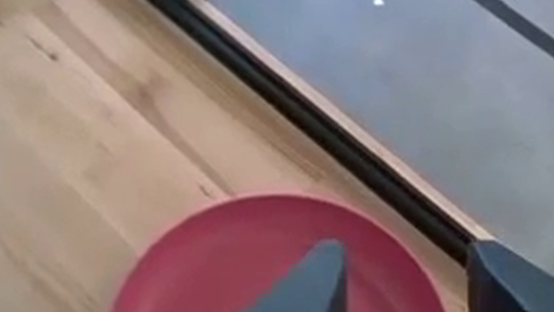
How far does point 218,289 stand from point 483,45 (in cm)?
162.2

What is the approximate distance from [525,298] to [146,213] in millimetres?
512

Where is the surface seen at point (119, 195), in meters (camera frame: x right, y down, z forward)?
(-0.128, 0.032, 0.580)

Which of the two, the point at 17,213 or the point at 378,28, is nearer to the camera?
the point at 17,213

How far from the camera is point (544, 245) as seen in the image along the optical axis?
1587mm

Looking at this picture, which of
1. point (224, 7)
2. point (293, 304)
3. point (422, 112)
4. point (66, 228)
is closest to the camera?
point (293, 304)

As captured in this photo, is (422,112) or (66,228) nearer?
(66,228)

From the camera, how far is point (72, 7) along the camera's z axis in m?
0.69

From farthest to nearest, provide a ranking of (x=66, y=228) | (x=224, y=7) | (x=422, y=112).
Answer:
(x=224, y=7) > (x=422, y=112) > (x=66, y=228)

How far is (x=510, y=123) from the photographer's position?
1793 millimetres

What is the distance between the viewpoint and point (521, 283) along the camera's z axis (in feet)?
0.28

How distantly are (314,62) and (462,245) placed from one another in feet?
4.33

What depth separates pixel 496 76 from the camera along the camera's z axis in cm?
188.6

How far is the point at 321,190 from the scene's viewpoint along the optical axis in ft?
1.97

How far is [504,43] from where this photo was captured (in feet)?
6.46

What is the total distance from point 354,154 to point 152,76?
0.666 feet

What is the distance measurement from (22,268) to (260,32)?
1.42 meters

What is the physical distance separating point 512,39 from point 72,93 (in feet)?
5.38

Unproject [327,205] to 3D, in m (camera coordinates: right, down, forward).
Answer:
(0.042, 0.040, 0.554)

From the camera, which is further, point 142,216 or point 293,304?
point 142,216

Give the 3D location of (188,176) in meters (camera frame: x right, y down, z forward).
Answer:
(-0.074, 0.017, 0.597)

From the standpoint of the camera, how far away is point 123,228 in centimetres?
56.3

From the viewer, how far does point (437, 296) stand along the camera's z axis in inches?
20.29
